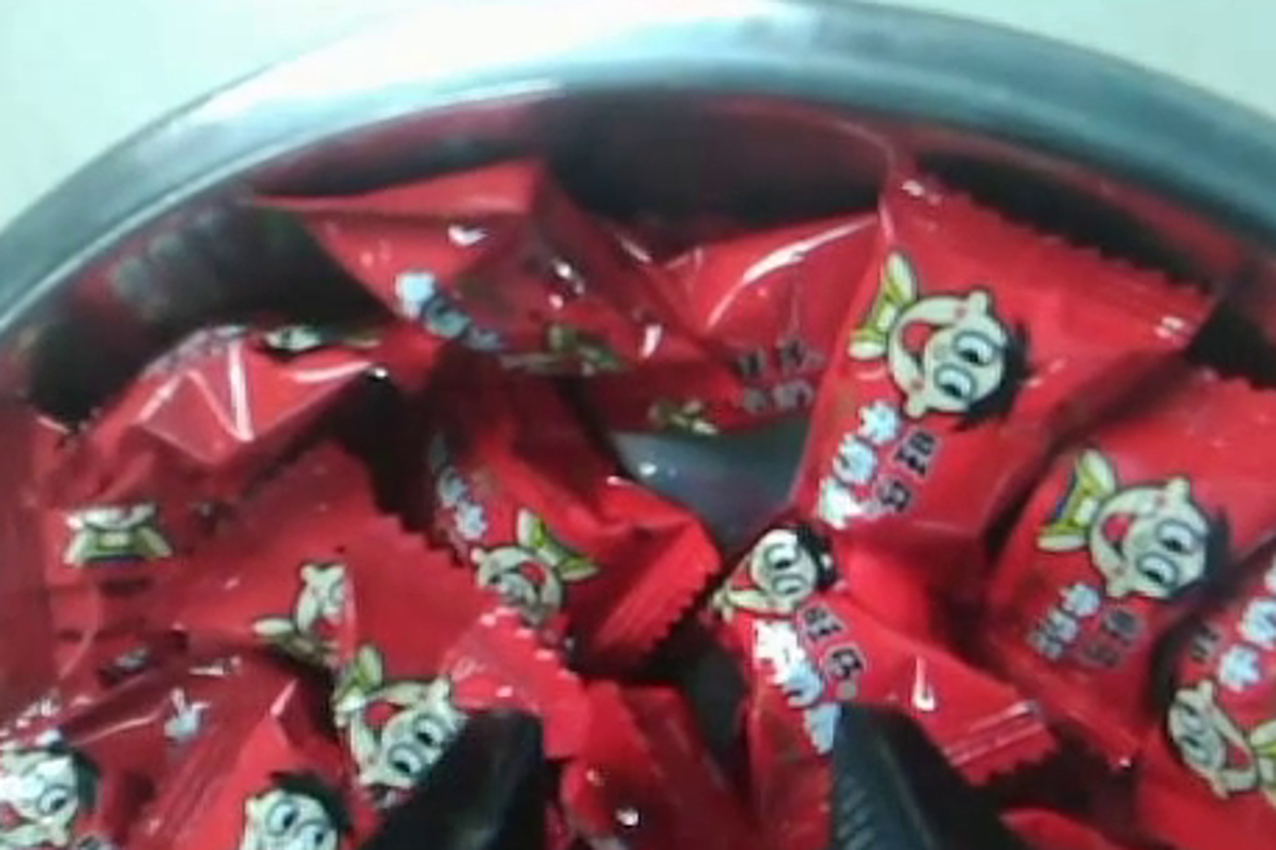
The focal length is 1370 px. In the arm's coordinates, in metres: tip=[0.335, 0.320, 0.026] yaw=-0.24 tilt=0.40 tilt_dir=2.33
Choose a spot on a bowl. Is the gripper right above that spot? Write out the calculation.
Bowl: at (683, 98)
Going straight down, the gripper lands at: (750, 729)
Offset right in the image ≈ -0.004 m
Offset up in the image ≈ 0.061 m
Image right, in the arm's axes = (cos(yaw), sin(yaw)) = (cos(-0.24), sin(-0.24)) = (0.971, -0.238)
Image up, in the arm's axes = (-sin(yaw), cos(yaw)) = (0.238, 0.971)
Move = offset right × image right + offset up × image up = -0.004 × (0.971, -0.238) + 0.061 × (0.238, 0.971) = (0.011, 0.060) m
New position = tip + move = (0.335, 0.320) + (0.011, 0.060) = (0.346, 0.380) m
Length of the move = √(0.011² + 0.060²) = 0.061 m
Lined up (within 0.02 m)? 0.061 ≥ 0.02, so no
